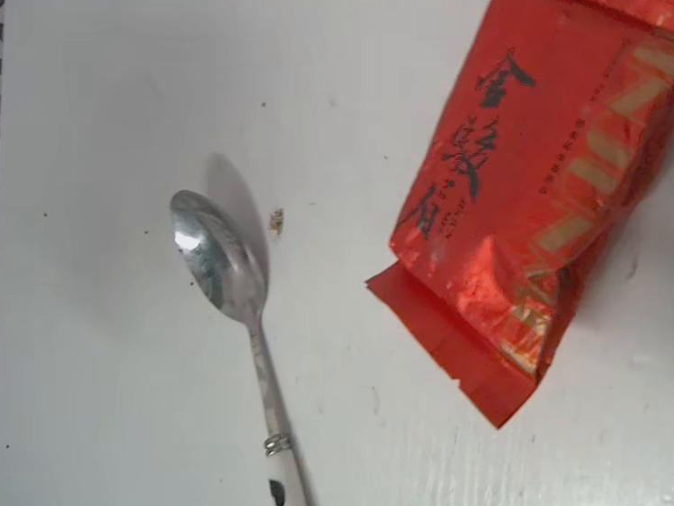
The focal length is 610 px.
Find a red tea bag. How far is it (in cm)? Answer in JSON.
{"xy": [577, 74], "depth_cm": 12.6}
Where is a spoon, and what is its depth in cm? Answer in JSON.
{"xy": [215, 252], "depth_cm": 24.1}
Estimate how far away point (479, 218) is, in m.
0.138
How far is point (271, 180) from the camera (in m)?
0.236
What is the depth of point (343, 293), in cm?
21.0
